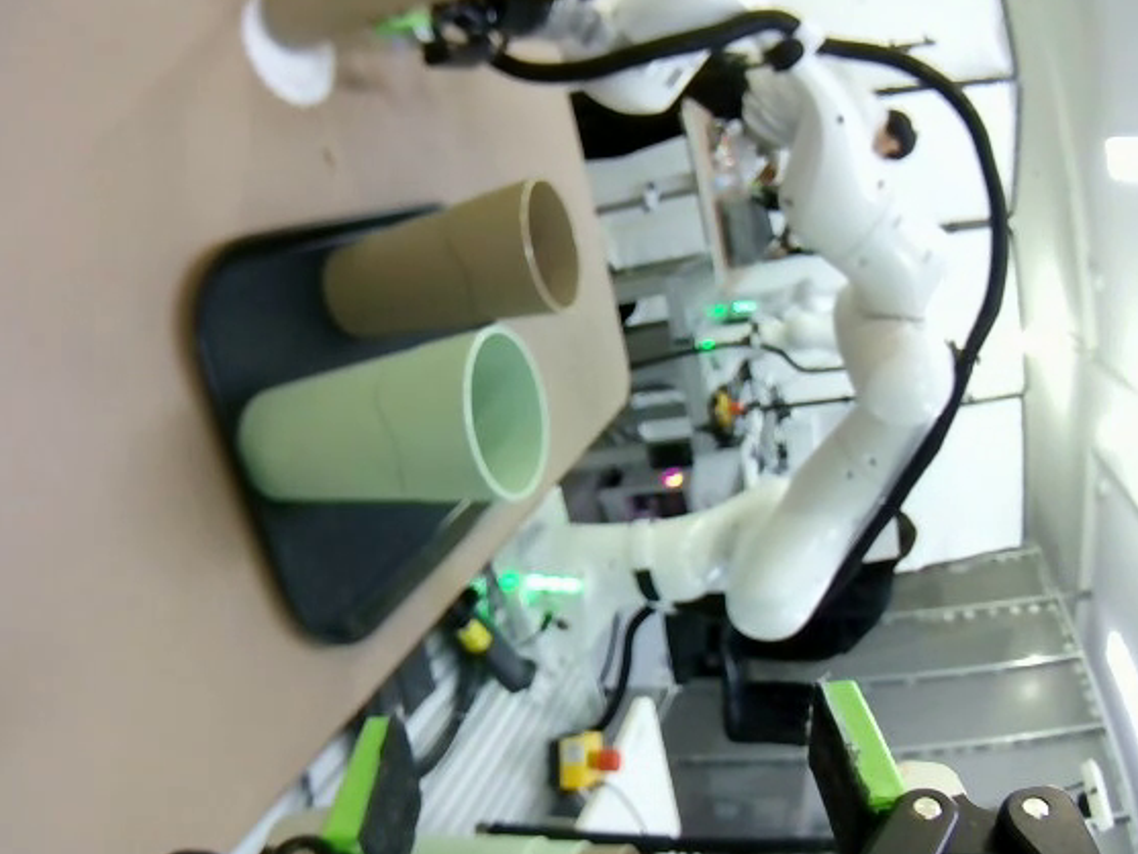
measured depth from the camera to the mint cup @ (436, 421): 331 mm
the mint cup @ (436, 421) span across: 72 mm
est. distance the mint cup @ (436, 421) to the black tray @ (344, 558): 188 mm
